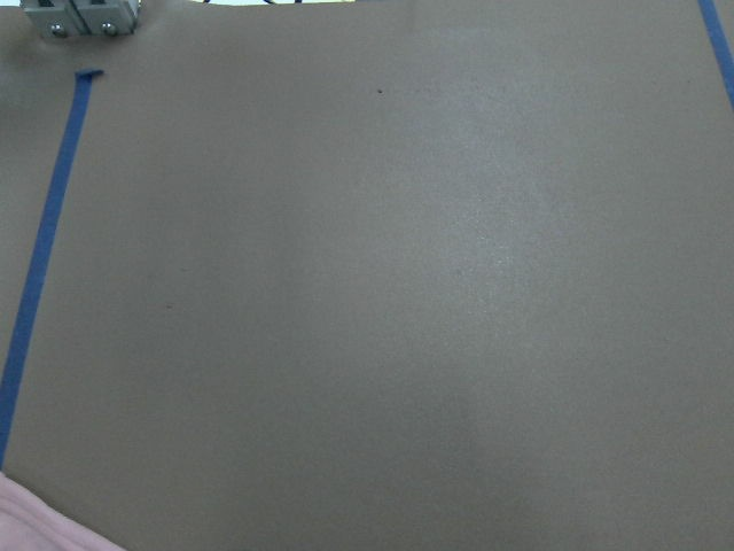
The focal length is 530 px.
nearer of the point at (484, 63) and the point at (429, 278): the point at (429, 278)
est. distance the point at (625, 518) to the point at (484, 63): 26 centimeters
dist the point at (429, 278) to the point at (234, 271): 10 centimeters
